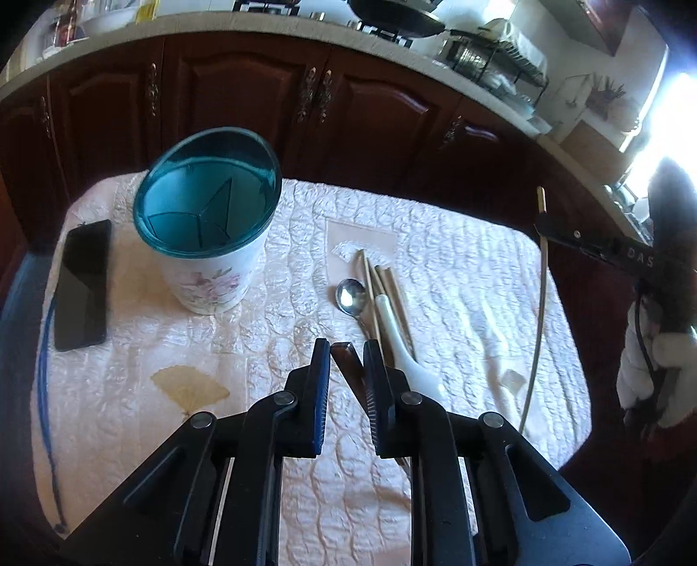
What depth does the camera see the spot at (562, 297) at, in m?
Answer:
The spot at (562, 297) is at a depth of 0.673 m.
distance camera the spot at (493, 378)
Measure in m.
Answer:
The range from the camera to the spot at (493, 378) is 0.299 m.
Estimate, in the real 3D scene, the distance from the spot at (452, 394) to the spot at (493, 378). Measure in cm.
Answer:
A straight line from the spot at (452, 394) to the spot at (493, 378) would be 7.7 cm long.
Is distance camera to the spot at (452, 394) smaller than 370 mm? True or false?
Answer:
True
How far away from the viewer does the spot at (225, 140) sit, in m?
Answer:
The spot at (225, 140) appears at a camera distance of 0.196 m.
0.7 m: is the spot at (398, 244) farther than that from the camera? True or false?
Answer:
False
